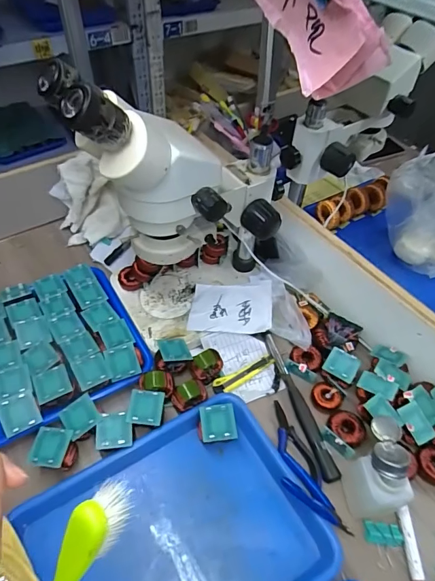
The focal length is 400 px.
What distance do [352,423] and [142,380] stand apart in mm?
302

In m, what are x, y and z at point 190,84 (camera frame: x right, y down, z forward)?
(-0.120, -0.922, 1.781)

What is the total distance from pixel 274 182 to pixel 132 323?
1.035ft

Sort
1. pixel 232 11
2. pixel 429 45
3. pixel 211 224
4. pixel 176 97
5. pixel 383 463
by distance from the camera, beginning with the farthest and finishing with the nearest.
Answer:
pixel 176 97 → pixel 232 11 → pixel 429 45 → pixel 211 224 → pixel 383 463

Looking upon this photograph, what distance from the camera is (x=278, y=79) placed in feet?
3.03

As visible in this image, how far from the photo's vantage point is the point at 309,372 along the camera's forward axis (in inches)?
23.97

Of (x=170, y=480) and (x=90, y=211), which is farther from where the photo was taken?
(x=90, y=211)

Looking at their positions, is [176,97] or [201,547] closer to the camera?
[201,547]

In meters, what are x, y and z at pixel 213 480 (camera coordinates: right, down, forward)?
(-0.005, 0.250, 0.522)

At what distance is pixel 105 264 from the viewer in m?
0.76

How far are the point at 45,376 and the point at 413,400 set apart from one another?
0.51 meters

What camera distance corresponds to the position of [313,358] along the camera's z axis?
0.63 m

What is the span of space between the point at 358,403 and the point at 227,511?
0.24 meters

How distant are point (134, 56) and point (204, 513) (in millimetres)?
1363

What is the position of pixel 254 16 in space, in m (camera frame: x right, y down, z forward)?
(0.132, -0.976, 1.416)

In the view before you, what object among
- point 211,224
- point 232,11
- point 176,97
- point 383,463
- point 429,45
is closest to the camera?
point 383,463

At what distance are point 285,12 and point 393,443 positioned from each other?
449 millimetres

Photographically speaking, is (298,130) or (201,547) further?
(298,130)

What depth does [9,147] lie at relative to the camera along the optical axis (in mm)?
1405

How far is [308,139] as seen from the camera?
0.68 m

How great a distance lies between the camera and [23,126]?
138.2cm

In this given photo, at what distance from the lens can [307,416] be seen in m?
0.57

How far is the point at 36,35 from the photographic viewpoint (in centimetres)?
113.8
